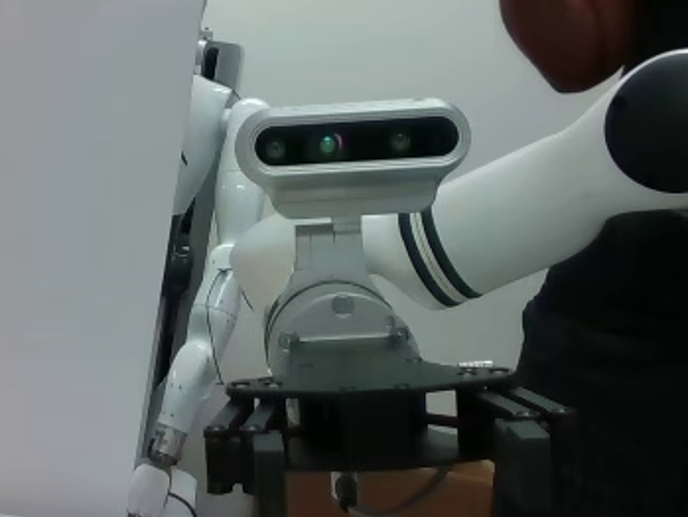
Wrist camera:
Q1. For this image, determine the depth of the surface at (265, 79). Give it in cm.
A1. 264.9

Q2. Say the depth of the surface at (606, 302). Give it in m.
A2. 1.170

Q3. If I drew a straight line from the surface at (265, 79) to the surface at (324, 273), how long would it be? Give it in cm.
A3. 211.7

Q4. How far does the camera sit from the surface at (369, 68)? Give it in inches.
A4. 105.9

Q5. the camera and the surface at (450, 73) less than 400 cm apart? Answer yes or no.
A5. yes

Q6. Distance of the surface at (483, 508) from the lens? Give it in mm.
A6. 2546

